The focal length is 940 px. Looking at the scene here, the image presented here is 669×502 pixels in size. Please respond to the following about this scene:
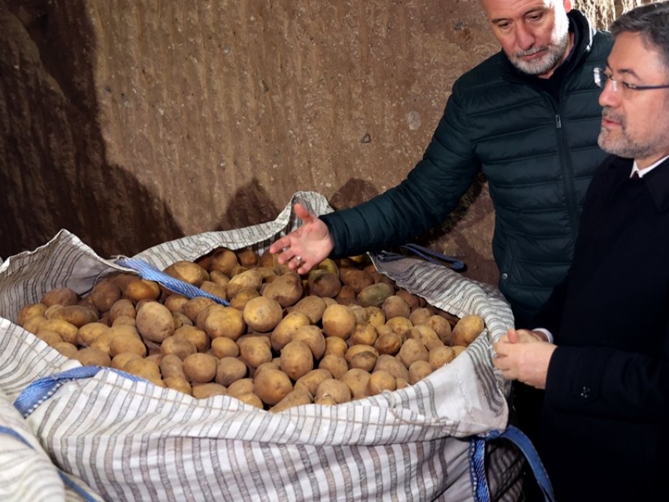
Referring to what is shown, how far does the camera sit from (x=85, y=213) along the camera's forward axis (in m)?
3.45

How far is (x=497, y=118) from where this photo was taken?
2.30 meters

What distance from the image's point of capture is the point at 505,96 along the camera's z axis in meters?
2.29

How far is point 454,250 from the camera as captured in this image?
9.30ft

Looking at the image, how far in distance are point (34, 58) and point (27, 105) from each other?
179mm

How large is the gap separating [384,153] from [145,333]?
0.99 metres

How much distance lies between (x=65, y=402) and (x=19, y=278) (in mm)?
598

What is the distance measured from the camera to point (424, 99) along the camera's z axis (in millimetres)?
2742

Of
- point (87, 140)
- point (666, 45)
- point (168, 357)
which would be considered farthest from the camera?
point (87, 140)

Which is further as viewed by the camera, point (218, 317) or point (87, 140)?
point (87, 140)

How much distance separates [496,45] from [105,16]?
1.33 meters

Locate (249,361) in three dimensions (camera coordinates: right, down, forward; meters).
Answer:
(-0.19, 0.25, 2.16)

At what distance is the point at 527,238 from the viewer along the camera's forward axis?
91.6 inches

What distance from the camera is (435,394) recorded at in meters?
1.89

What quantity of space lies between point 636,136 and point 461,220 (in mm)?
1062

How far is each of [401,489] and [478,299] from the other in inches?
24.2

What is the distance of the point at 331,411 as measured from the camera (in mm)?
1772

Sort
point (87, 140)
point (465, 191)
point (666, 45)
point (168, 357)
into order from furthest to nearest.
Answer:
1. point (87, 140)
2. point (465, 191)
3. point (168, 357)
4. point (666, 45)

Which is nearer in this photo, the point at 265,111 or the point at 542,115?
the point at 542,115

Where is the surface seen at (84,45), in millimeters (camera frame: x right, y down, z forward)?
(-847, -695, 3189)

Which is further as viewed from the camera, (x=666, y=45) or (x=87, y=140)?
(x=87, y=140)

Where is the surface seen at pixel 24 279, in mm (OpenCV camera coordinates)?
(-764, 71, 2321)

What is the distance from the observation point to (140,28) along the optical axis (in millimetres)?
3077
